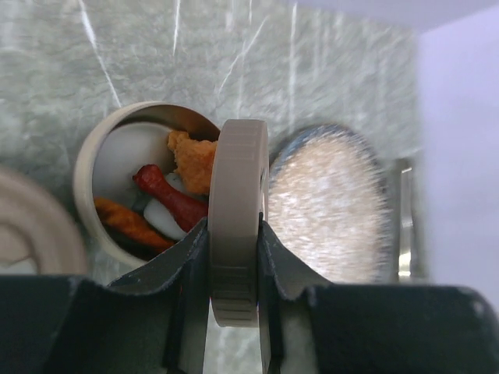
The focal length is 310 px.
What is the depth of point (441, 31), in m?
0.563
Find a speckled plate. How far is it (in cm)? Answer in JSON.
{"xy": [330, 213], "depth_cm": 39.0}
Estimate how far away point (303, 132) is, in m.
0.336
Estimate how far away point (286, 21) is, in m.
0.346
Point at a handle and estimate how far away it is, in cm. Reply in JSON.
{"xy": [239, 177], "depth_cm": 12.8}
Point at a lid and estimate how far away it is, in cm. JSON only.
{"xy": [40, 239], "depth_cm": 14.8}
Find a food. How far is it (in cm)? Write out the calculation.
Pixel: (195, 156)
Edge pixels: (185, 186), (192, 140)
Apparent span = √((192 - 185)² + (186 - 140)²) = 47 px
Actual span ≈ 3.6 cm
Distance = focal length × actual span / apparent span = 310 × 3.6 / 47 = 23.7 cm
